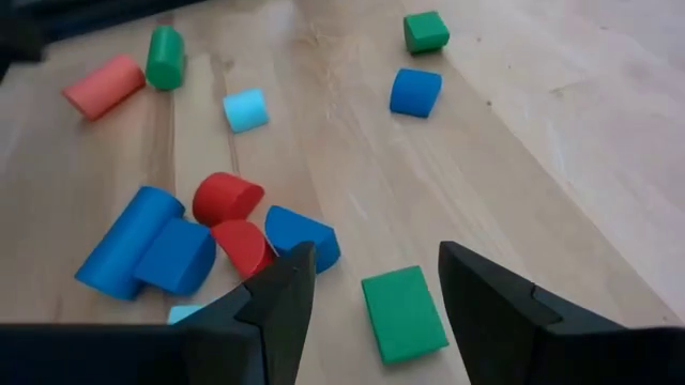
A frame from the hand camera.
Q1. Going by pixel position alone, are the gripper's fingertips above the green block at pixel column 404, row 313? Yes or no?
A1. Yes.

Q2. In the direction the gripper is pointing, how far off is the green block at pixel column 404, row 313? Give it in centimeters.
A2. The green block at pixel column 404, row 313 is 3.1 cm ahead.

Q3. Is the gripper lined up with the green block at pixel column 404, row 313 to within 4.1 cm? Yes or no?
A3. no

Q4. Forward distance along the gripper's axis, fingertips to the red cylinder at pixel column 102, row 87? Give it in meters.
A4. About 0.215 m, forward only.

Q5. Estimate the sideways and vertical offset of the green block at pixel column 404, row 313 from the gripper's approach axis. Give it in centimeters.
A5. Go 1.7 cm right and 4.9 cm down.

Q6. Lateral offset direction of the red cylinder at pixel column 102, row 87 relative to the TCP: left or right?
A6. Left, as far as I can tell.

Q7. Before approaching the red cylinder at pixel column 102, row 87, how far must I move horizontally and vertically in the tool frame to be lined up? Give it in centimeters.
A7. Go 21.9 cm left and 3.7 cm up.

